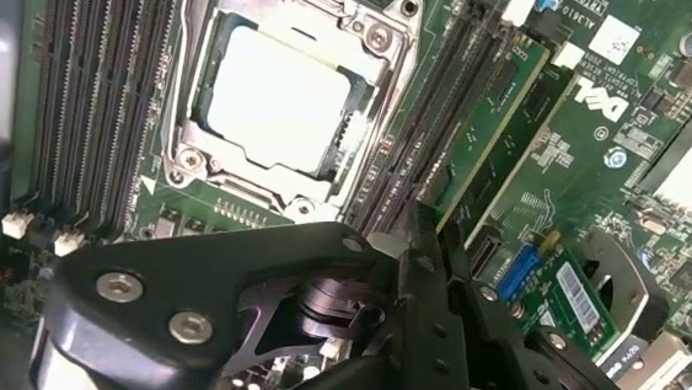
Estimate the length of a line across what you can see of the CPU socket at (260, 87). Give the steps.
Actual size ≈ 7.7 cm
Edges: (176, 71), (391, 113)
Size in pixels = √((391 − 176)² + (113 − 71)²) = 219 px
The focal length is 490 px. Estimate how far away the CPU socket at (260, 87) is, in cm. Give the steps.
Depth = focal length × actual size ÷ size in pixels = 490 × 7.7 ÷ 219 = 17.2 cm
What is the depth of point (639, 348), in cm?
14.0
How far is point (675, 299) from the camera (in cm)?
21.4
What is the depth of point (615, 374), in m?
0.146
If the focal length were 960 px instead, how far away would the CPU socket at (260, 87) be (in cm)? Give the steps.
Depth = focal length × actual size ÷ size in pixels = 960 × 7.7 ÷ 219 = 33.8 cm
